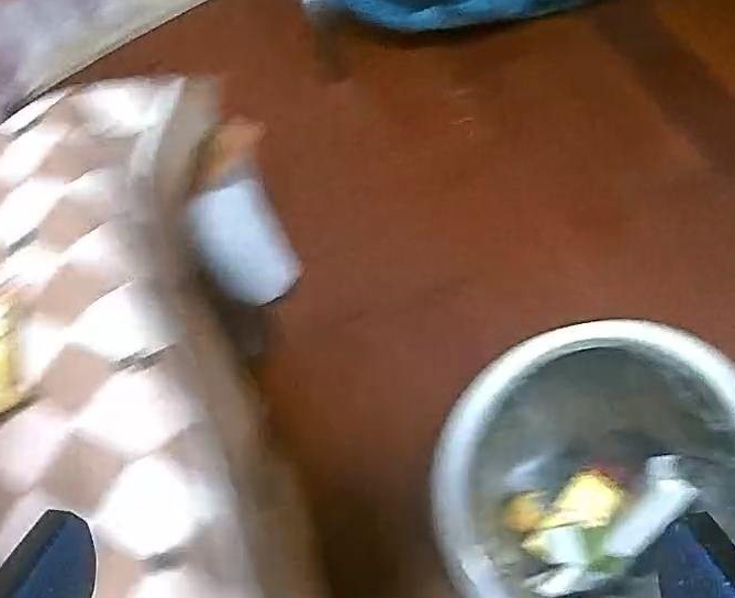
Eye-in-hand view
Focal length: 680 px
In terms of depth, which comes first from the camera: the spot at pixel (9, 19) or the spot at pixel (665, 515)? Reply in plain English.
In the depth comparison of the spot at pixel (9, 19) and the spot at pixel (665, 515), the closer one is the spot at pixel (665, 515).
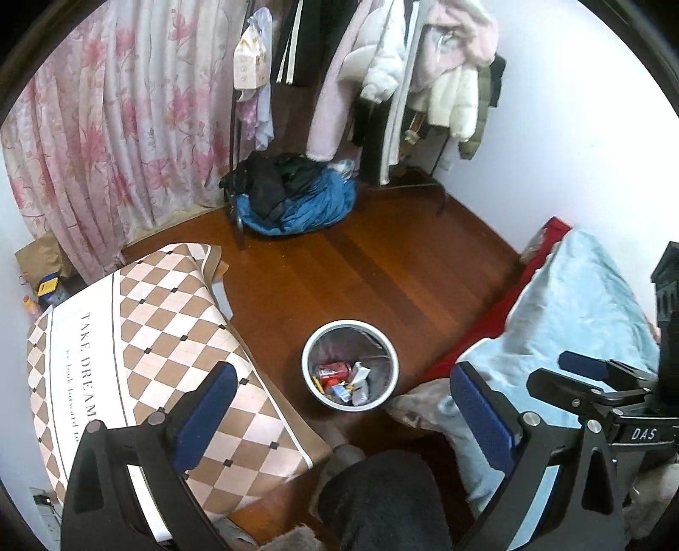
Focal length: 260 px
In terms of depth, which comes first from the camera: the spot at pixel (216, 384) or the spot at pixel (200, 486)? Reply in plain English.
In the depth comparison of the spot at pixel (216, 384) and the spot at pixel (200, 486), the closer one is the spot at pixel (216, 384).
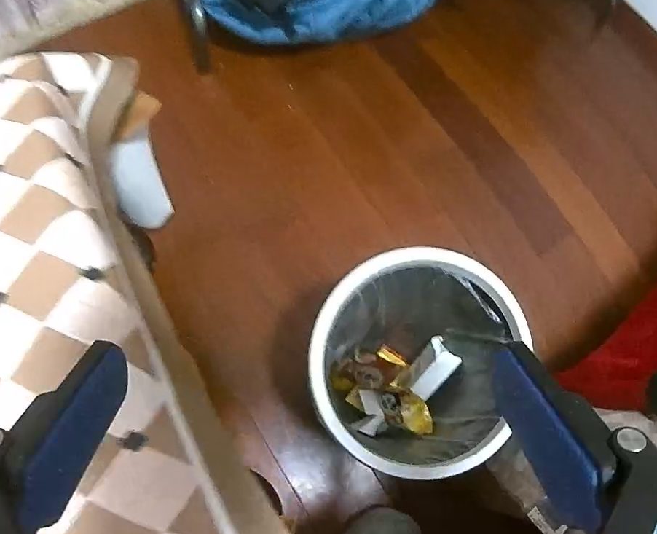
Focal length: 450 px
In terms of depth, which comes first from the camera: the spot at pixel (93, 26) or the spot at pixel (247, 245)? Reply in plain English.
In the depth comparison of the spot at pixel (93, 26) and the spot at pixel (247, 245), the closer one is the spot at pixel (247, 245).
